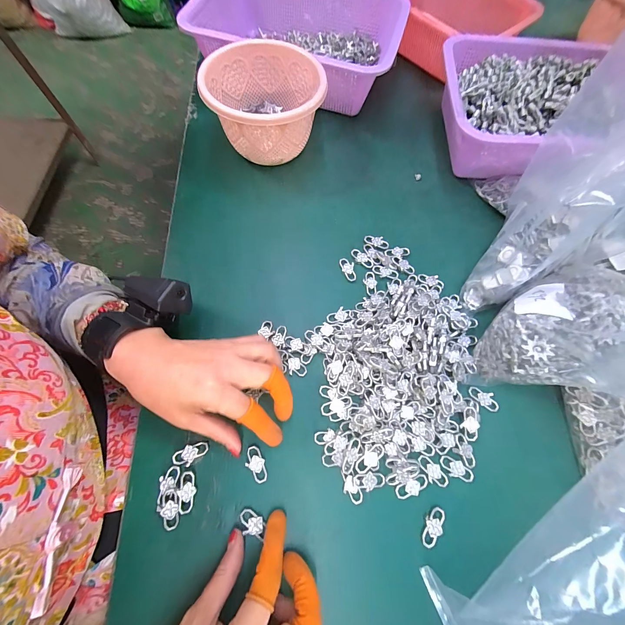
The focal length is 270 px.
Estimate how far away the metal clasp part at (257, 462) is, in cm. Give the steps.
Edges: (248, 448), (265, 482)
True span ≈ 3.5 cm
Span in the image = √((265 - 248)² + (482 - 448)²) = 38 px
Distance from the camera = focal length × true span / span in the image = 270 × 3.5 / 38 = 24.9 cm
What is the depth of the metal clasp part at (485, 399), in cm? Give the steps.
Edges: (468, 390), (499, 406)
True span ≈ 3.5 cm
Span in the image = √((499 - 468)² + (406 - 390)²) = 35 px
Distance from the camera = focal length × true span / span in the image = 270 × 3.5 / 35 = 27.0 cm
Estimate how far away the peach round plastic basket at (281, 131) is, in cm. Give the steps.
Edges: (197, 88), (327, 88)
True span ≈ 17.2 cm
Span in the image = 327 - 197 = 130 px
Distance from the camera = focal length × true span / span in the image = 270 × 17.2 / 130 = 35.7 cm
